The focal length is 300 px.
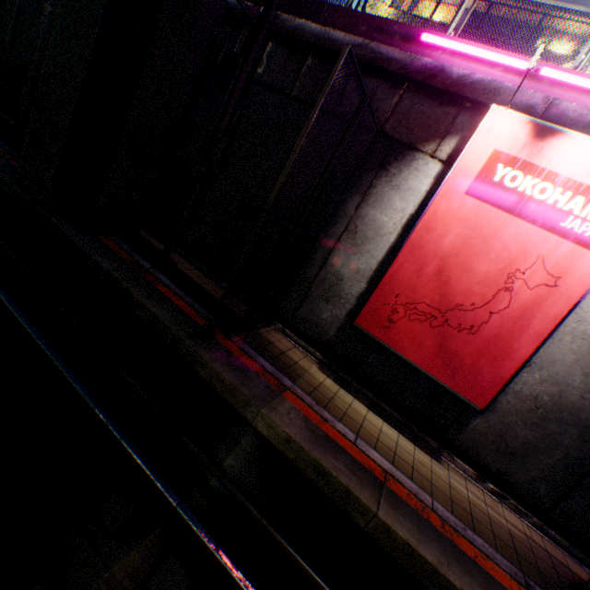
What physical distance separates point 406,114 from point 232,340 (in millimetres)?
5673

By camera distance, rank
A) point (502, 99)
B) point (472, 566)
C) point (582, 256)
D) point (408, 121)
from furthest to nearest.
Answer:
point (408, 121) > point (502, 99) > point (582, 256) > point (472, 566)

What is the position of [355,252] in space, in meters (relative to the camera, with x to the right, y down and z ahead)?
(1.34, -0.95, 6.54)

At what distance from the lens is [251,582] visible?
3.53 meters

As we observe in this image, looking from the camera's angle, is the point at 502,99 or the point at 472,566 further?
the point at 502,99

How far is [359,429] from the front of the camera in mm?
5227

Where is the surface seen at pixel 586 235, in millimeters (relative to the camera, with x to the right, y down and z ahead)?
(4358, -888, 4406)

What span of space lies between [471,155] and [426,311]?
2.73 meters

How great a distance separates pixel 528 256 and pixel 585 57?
13.0 feet

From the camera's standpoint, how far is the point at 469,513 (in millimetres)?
4695

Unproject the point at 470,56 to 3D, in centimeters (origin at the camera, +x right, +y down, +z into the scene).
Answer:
(341, -463, 573)

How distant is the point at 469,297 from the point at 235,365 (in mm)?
4189

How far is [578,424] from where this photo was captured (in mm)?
5066

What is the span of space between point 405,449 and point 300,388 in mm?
2219

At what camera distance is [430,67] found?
5.56 metres

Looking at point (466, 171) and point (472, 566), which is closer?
point (472, 566)

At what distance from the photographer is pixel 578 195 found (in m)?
4.43

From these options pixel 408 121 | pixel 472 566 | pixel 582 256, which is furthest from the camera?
pixel 408 121

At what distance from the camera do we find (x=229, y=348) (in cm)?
541

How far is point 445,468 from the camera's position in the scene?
5.52 metres

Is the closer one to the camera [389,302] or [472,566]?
[472,566]

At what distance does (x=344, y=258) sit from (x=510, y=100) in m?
3.76

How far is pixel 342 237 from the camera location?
21.8ft
